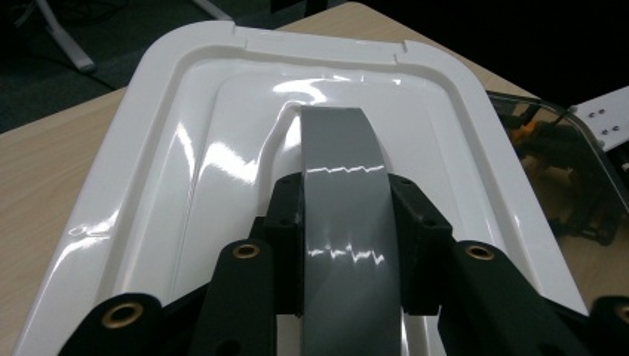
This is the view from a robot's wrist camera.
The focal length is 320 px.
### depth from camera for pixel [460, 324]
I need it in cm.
Depth: 6.5cm.

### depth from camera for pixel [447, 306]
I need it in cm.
Depth: 7.1cm.

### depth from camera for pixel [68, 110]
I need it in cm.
Depth: 38.6cm.

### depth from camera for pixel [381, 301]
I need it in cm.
Depth: 7.6cm.

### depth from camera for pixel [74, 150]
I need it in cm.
Depth: 35.0cm.

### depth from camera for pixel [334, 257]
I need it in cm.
Depth: 7.8cm.

